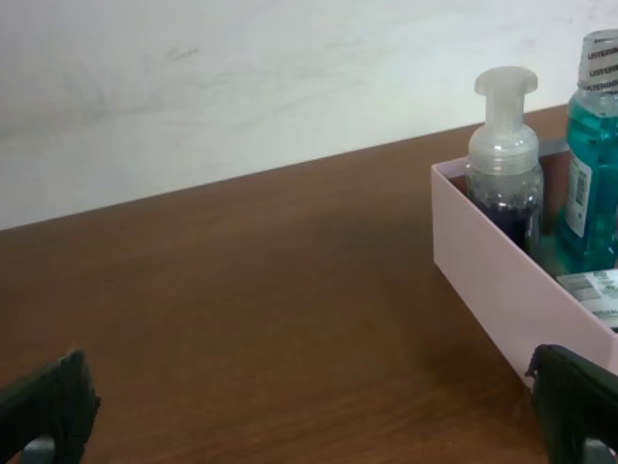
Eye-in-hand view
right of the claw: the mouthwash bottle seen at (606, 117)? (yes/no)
Yes
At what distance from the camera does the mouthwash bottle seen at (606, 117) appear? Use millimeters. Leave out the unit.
290
